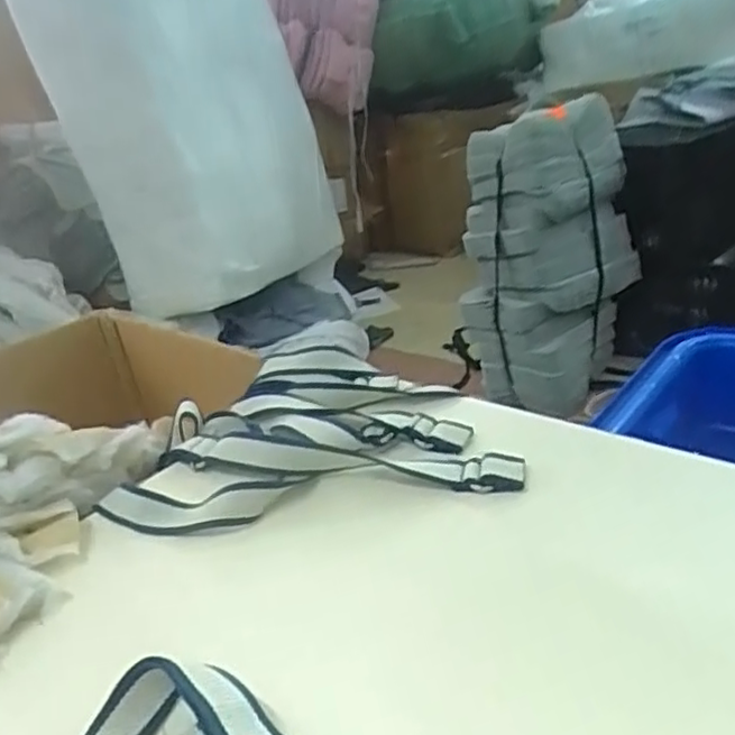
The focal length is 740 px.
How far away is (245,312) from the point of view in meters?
2.838

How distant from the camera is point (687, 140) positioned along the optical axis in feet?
6.799

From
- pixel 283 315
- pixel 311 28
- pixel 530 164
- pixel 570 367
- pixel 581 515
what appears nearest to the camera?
pixel 581 515

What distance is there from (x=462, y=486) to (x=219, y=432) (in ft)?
0.767

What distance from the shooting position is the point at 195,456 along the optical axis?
653 millimetres

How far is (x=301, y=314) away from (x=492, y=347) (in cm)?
92.9

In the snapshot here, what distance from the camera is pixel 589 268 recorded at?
1958 millimetres

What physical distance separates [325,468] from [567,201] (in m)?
1.456

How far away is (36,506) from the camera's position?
2.005 ft

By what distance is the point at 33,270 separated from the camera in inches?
81.39

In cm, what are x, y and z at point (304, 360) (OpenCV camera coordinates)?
(-6.4, -0.7, 75.4)

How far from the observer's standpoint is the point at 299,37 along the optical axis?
2.498m

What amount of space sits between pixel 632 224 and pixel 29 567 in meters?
1.997

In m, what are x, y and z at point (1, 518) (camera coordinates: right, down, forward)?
(-0.279, 0.116, 0.561)

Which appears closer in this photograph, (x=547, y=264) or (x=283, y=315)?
(x=547, y=264)

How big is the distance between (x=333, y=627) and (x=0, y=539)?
0.257m

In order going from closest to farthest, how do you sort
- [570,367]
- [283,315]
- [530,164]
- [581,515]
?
1. [581,515]
2. [530,164]
3. [570,367]
4. [283,315]

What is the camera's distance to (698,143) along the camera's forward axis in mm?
2047

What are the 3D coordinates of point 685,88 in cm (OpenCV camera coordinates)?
(91.5, -80.5, 211.9)

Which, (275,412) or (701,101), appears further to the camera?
(701,101)

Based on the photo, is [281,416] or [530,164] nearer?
[281,416]

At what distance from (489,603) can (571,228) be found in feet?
4.995

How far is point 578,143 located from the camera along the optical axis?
189.1 centimetres
